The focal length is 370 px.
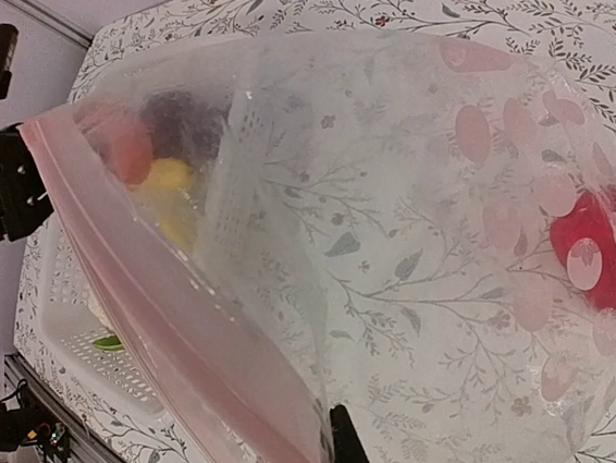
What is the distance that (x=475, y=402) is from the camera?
0.256 m

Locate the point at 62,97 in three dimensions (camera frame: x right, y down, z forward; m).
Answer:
(-0.545, -0.293, 0.661)

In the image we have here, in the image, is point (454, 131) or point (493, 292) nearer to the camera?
point (493, 292)

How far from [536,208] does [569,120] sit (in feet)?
0.288

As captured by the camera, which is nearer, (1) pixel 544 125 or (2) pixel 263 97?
(1) pixel 544 125

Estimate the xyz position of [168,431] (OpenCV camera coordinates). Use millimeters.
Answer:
(-169, 239, 379)

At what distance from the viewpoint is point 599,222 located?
0.228m

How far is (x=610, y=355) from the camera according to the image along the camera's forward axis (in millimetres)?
214

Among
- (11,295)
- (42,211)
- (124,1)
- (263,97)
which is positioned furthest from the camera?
(11,295)

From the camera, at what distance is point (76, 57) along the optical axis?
666 mm

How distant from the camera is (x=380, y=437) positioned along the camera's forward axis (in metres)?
0.278

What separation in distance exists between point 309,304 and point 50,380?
53.2 centimetres

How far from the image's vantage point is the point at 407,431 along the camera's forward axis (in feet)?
0.893

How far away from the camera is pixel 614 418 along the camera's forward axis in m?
0.202

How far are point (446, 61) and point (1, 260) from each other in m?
0.855

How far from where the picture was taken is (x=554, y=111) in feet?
0.859

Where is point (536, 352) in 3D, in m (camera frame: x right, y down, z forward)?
(0.179, 0.096, 0.244)

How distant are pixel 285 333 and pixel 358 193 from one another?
0.137 meters

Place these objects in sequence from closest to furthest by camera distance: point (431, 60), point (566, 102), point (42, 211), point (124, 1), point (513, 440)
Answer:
point (42, 211)
point (513, 440)
point (566, 102)
point (431, 60)
point (124, 1)

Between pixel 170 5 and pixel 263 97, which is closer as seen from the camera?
pixel 263 97

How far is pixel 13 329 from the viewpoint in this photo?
2.045 ft

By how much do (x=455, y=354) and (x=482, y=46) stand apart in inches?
11.20

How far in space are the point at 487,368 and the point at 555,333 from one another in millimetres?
63
